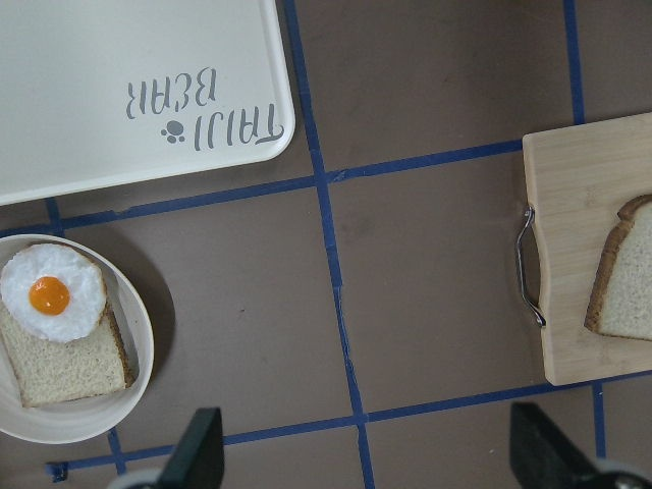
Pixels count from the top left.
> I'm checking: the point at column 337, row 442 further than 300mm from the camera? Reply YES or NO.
YES
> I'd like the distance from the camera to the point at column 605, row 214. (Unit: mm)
Roughly 420mm.
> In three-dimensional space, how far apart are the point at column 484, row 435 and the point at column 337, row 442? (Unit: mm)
Best guess: 147mm.
